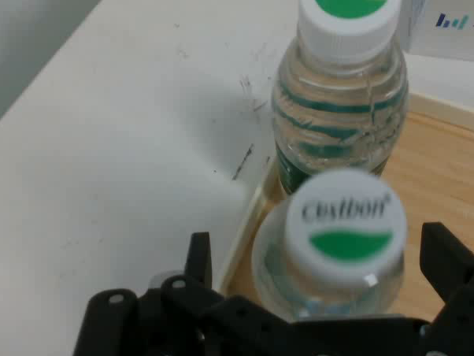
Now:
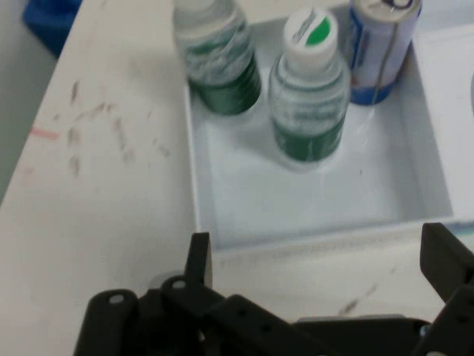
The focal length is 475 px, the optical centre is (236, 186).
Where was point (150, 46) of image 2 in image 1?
out of view
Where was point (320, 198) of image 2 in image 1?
out of view
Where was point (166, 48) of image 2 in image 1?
out of view
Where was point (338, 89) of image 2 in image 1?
out of view
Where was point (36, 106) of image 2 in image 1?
out of view
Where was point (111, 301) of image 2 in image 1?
on the gripper
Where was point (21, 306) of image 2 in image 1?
[159, 35]
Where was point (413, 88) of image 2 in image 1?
out of view
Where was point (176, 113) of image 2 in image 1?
out of view
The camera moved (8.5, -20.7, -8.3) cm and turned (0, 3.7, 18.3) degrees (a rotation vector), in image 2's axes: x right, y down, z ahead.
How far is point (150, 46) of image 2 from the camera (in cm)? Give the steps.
Match in image 1: out of view, so can't triangulate
Estimated depth ≈ 52.2 cm
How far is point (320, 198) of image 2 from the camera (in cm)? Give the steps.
Match in image 1: out of view, so can't triangulate
Estimated depth ≈ 44.7 cm
